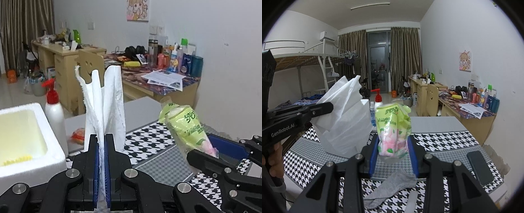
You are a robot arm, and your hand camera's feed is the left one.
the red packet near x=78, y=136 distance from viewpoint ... 18.0in
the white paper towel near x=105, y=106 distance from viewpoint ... 5.1in
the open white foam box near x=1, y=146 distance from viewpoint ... 10.7in
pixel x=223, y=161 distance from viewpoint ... 5.7in
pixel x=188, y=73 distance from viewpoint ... 48.1in
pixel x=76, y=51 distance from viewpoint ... 69.4in
